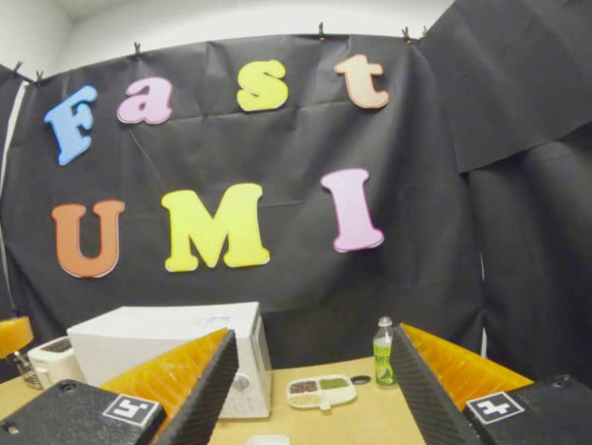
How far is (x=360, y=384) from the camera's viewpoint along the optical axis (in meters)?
0.66

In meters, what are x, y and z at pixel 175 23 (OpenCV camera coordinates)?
(-0.715, -1.293, 1.340)

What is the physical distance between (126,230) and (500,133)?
4.124 feet

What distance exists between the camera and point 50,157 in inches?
34.17

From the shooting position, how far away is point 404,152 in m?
0.99

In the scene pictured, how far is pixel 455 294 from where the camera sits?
93.2 centimetres

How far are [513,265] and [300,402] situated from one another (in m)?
0.74

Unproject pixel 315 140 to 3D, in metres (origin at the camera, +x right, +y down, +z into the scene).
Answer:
(0.064, -0.308, 0.996)

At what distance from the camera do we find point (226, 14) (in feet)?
4.40

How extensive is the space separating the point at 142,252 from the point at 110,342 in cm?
48.9

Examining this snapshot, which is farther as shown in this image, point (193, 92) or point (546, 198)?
point (193, 92)

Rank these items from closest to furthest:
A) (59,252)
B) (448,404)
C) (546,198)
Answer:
(448,404)
(546,198)
(59,252)

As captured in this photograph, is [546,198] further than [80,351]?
Yes

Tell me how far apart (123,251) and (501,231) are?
1.24 meters

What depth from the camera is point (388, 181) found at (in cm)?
97.3

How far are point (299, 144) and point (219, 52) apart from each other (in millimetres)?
563

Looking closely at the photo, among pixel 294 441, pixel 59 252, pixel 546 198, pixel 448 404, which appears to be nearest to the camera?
pixel 448 404

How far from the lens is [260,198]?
991 millimetres

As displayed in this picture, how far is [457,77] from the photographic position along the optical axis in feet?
2.87

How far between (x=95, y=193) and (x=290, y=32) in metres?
1.06

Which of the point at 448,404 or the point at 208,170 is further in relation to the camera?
the point at 208,170

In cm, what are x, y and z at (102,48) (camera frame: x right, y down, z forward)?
(-118.9, -117.2, 131.4)

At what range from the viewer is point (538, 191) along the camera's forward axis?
2.092ft
